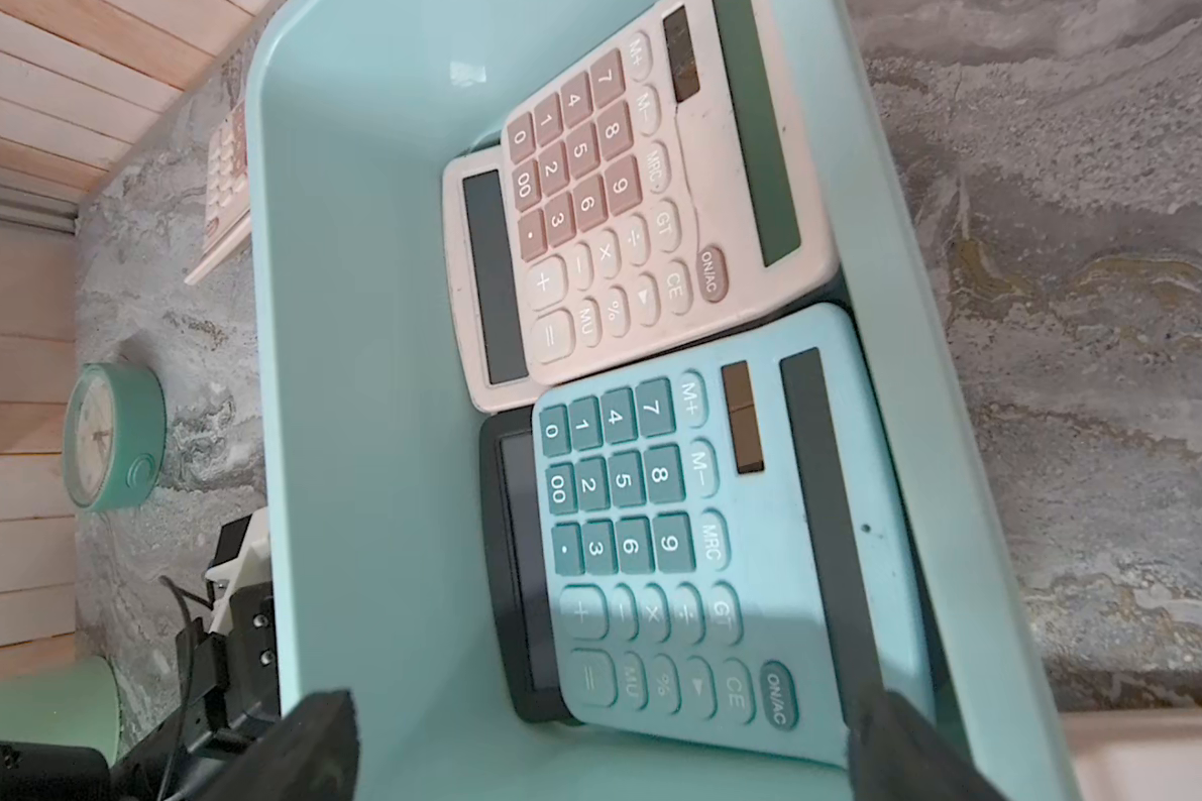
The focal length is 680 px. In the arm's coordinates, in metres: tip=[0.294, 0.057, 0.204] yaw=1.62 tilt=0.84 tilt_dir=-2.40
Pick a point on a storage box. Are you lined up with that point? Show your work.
Storage box: pixel (412, 58)
Spot straight below the gripper: (848, 591)
Offset right in the picture ~ -0.163 m
Offset up in the picture ~ 0.187 m
Picture right, in the arm's axes = (cos(yaw), sin(yaw)) = (cos(1.62), sin(1.62)) = (-0.049, 0.999)
Picture up, in the arm's axes = (-sin(yaw), cos(yaw)) = (-0.999, -0.049)
Move = offset right * picture right + offset up * picture up = -0.163 * (-0.049, 0.999) + 0.187 * (-0.999, -0.049) = (-0.179, -0.172) m
Goal = tip + move = (0.294, 0.057) + (-0.179, -0.172) = (0.115, -0.115) m
Distance to move = sqrt((-0.179)**2 + (-0.172)**2) = 0.248 m
Lined up (within 0.02 m)? 0.248 >= 0.02, so no
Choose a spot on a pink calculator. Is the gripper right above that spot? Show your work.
Pink calculator: pixel (621, 184)
Spot straight below the gripper: (848, 591)
Offset right in the picture ~ -0.082 m
Offset up in the picture ~ 0.129 m
Picture right, in the arm's axes = (cos(yaw), sin(yaw)) = (cos(1.62), sin(1.62)) = (-0.049, 0.999)
Picture up, in the arm's axes = (-sin(yaw), cos(yaw)) = (-0.999, -0.049)
Move = offset right * picture right + offset up * picture up = -0.082 * (-0.049, 0.999) + 0.129 * (-0.999, -0.049) = (-0.125, -0.088) m
Goal = tip + move = (0.294, 0.057) + (-0.125, -0.088) = (0.169, -0.031) m
Distance to move = sqrt((-0.125)**2 + (-0.088)**2) = 0.153 m
Lined up (within 0.02 m)? 0.153 >= 0.02, so no
